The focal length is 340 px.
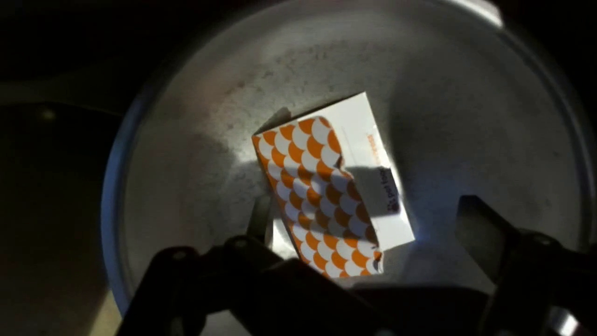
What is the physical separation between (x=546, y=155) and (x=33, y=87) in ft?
0.712

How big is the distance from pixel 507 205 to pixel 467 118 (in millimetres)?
43

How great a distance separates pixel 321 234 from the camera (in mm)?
193

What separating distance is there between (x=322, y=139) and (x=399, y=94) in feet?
0.144

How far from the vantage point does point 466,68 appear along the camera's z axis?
5.55 inches

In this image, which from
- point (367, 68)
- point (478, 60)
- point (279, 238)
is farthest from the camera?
point (279, 238)

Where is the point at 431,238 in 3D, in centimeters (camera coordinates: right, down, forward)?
(7.0, 3.7, 18.4)

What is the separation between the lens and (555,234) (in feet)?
0.458

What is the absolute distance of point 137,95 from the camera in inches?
5.42

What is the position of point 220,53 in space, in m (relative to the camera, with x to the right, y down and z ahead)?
(-0.034, -0.050, 0.146)

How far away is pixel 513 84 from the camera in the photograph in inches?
5.18

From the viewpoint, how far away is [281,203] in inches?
7.69

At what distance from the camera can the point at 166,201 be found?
162 millimetres

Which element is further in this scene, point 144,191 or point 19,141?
point 19,141

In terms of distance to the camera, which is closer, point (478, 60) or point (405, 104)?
point (478, 60)

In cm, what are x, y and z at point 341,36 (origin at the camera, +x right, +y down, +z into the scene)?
(1.8, -6.0, 15.2)

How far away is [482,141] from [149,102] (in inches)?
5.76

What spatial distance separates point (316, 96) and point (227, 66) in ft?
0.164

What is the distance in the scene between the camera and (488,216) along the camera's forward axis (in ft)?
0.442

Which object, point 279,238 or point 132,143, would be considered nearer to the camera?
point 132,143

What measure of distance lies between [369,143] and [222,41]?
87mm

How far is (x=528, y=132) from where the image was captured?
13.8cm

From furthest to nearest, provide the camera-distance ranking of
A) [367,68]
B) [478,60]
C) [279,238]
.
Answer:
[279,238] → [367,68] → [478,60]
